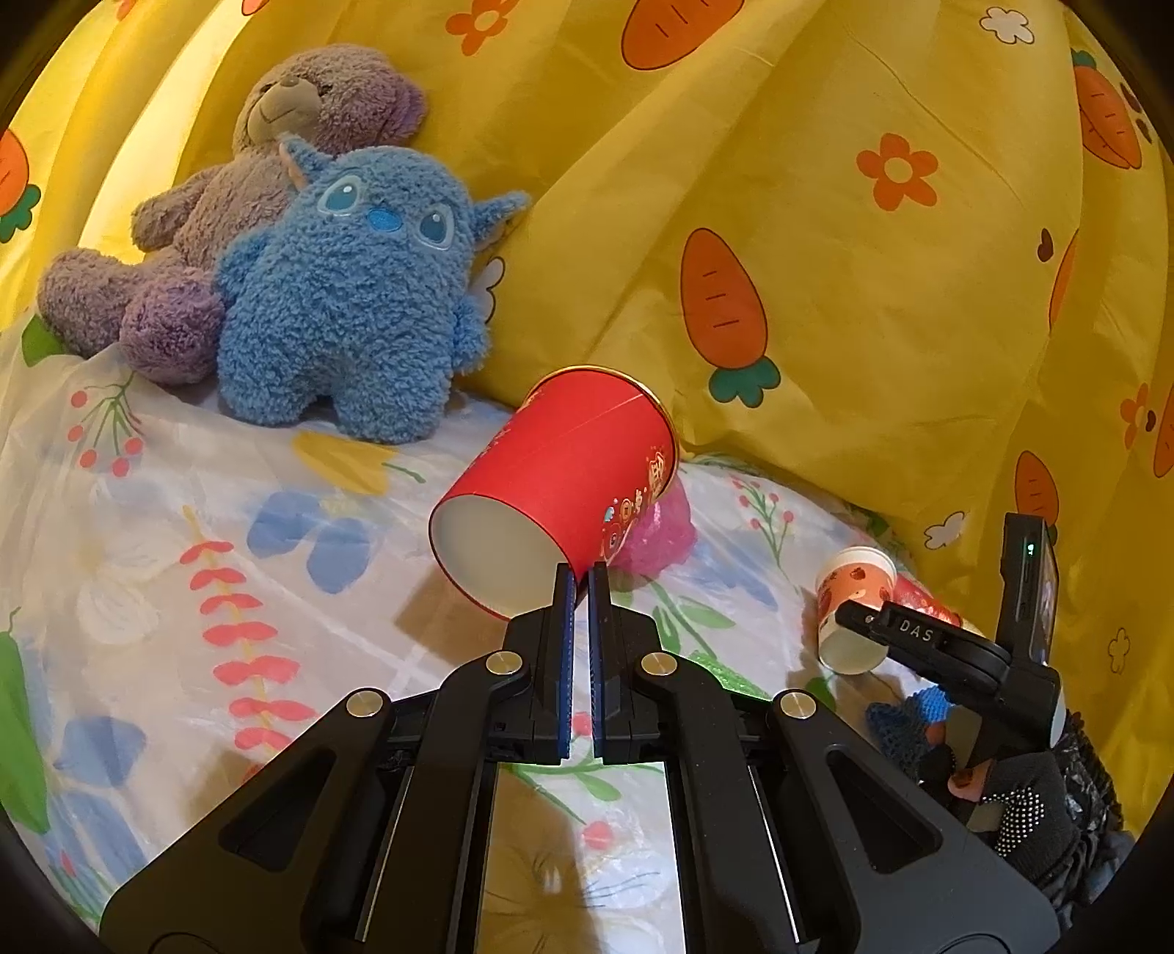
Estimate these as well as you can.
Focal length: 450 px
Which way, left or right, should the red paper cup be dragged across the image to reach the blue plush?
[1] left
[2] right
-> [1]
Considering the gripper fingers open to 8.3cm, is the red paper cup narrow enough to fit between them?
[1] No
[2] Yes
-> [2]
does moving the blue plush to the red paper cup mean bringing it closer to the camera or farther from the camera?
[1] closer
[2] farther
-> [1]
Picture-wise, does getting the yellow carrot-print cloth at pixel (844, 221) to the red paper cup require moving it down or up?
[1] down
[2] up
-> [1]
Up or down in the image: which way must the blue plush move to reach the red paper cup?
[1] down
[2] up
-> [1]
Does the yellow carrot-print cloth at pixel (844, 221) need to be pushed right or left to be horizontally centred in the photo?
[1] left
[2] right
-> [1]
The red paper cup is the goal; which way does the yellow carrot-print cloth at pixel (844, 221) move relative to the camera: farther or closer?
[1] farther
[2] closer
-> [2]
